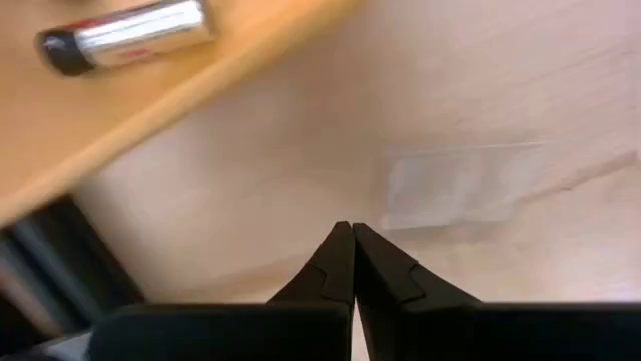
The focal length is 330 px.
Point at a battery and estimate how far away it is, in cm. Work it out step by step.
Location: (110, 40)
Edges: (44, 57), (211, 16)
Apparent size = √((211 − 44)² + (57 − 16)²) = 172 px
Real size ≈ 5.0 cm
Depth = focal length × real size / apparent size = 330 × 5.0 / 172 = 9.6 cm
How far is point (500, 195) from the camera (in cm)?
12.4
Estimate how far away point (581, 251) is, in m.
0.133
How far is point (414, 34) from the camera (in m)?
0.104
